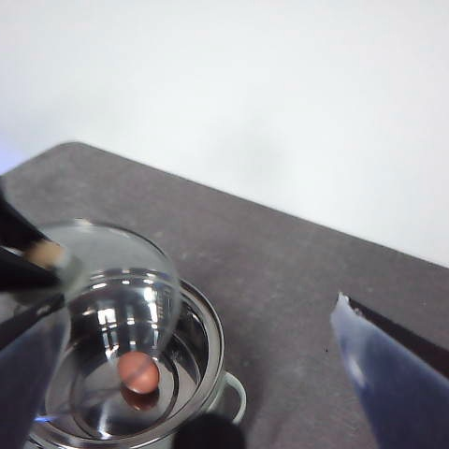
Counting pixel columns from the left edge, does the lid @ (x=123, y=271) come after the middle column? no
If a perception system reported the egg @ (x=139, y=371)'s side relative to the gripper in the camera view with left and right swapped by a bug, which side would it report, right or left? right
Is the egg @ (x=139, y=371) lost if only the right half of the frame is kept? yes
